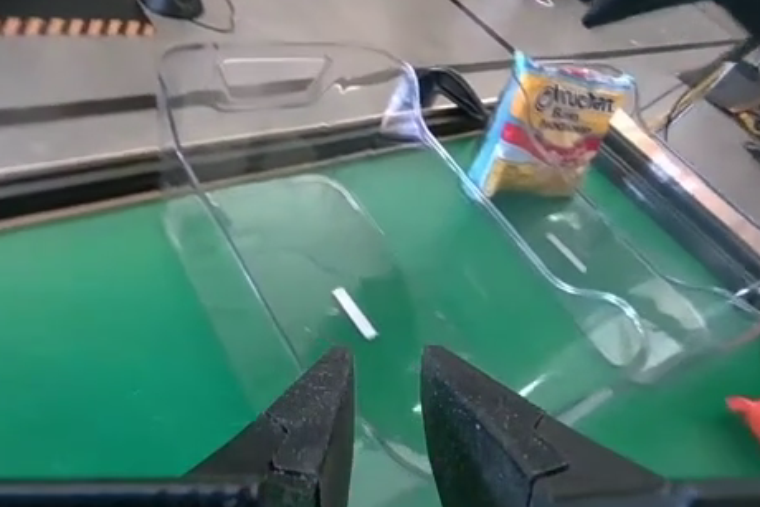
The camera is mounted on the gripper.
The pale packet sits 37.7 cm from the gripper's fingertips.
